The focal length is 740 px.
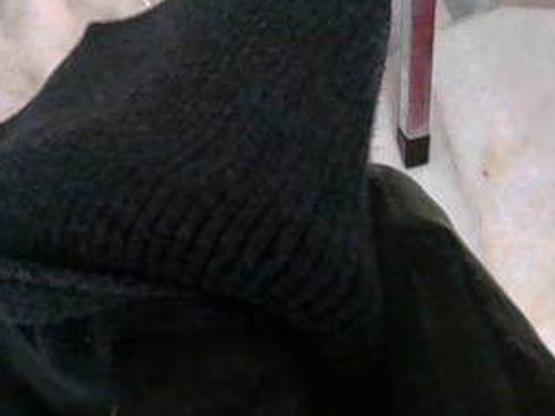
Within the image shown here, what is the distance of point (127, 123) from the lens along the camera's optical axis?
0.062 metres

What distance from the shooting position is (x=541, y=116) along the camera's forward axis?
740 mm

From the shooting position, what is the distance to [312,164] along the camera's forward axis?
6.1 cm

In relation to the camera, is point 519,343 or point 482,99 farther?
point 482,99

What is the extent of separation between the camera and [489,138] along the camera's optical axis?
2.402 feet

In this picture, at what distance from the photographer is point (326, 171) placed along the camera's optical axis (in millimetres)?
61

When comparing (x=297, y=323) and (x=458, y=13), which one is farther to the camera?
(x=458, y=13)

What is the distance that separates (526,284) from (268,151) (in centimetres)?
68.9

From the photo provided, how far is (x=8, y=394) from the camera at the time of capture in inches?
3.93

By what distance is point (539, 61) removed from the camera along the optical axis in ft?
2.466

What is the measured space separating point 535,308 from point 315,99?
0.685 meters

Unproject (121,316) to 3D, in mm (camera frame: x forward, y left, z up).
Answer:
(61, 13, -9)

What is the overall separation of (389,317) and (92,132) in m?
0.030

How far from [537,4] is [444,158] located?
0.186 meters

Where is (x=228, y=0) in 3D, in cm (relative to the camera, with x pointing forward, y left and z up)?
(7.3, 0.5, 2.0)

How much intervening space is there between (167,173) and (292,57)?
0.018 metres

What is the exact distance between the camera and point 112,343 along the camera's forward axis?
2.49 inches

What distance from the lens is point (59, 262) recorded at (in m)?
0.060

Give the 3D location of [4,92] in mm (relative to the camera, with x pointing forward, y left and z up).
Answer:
(709, 270, 115)
